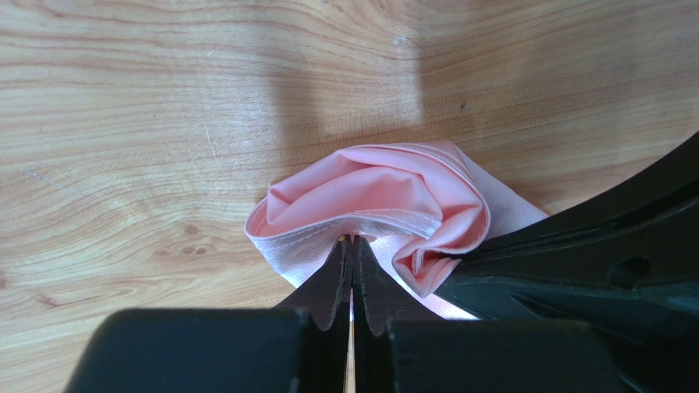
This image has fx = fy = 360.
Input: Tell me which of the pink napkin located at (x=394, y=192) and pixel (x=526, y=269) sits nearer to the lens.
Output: Pixel (x=526, y=269).
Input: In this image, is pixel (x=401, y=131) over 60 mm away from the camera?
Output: Yes.
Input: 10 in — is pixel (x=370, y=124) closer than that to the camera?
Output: Yes.
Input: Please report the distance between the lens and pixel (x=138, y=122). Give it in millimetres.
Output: About 129 mm.
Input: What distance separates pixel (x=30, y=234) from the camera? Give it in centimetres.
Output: About 14.5 cm.
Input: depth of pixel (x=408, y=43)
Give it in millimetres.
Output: About 126 mm.
